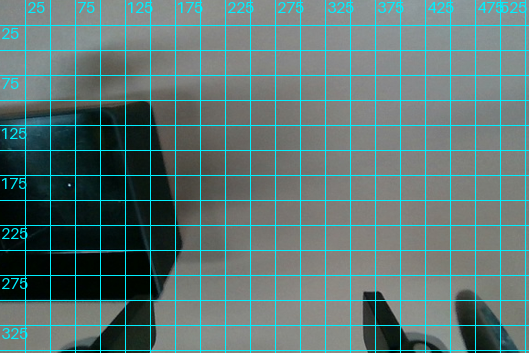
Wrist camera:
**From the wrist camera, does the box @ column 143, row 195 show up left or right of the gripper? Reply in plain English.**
Left, I think.

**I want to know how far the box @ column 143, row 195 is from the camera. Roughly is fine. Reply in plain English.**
Roughly 15 inches.

